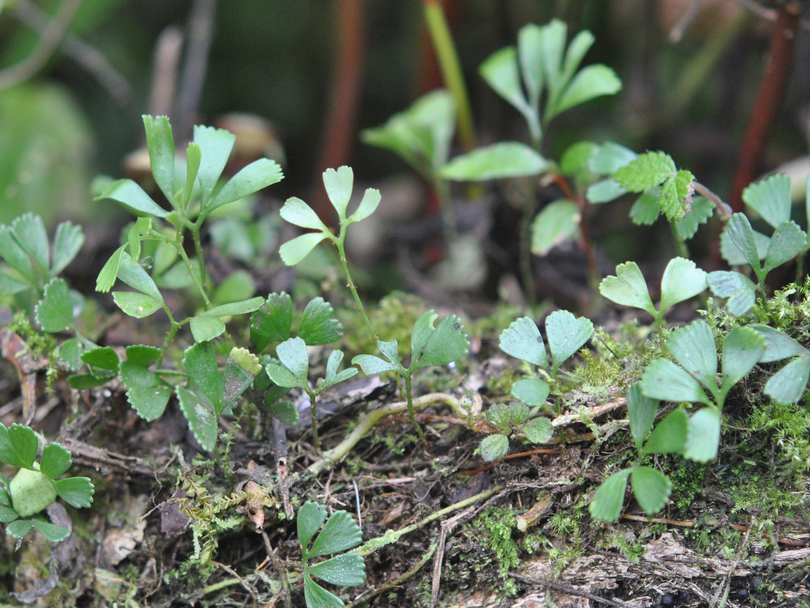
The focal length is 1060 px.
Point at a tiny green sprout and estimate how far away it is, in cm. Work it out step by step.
Location: (322, 232)
Opposite edges: (326, 171), (375, 337)
Span in pixels = sqrt((375 - 326)^2 + (337 - 171)^2) = 173 px
Actual span: about 3.0 cm
Depth = focal length * actual span / span in pixels = 1060 * 3.0 / 173 = 18.4 cm
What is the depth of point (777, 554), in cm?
17.7
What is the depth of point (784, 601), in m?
0.177
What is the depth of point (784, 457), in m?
0.181
